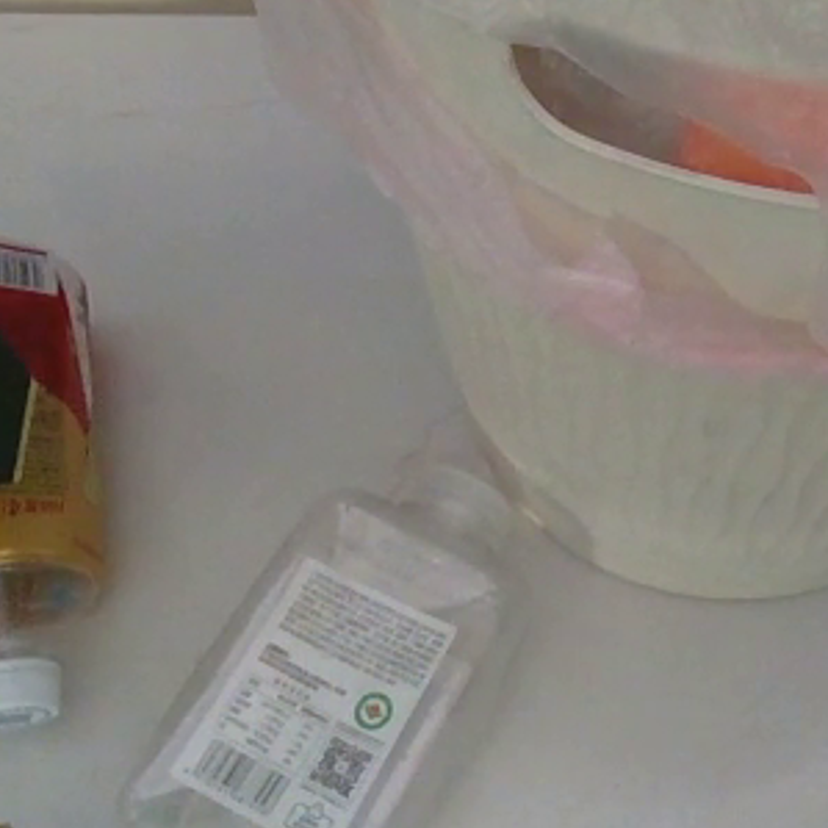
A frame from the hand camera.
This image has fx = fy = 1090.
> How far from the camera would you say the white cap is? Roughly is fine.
In this image, the depth of the white cap is roughly 15 in.
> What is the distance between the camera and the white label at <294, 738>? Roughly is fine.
Measured from the camera, the white label at <294, 738> is 14 in away.
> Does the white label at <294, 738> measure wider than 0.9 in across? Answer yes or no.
Yes.
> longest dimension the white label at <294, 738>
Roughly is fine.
From one end to the other, the white label at <294, 738> is roughly 3 in.
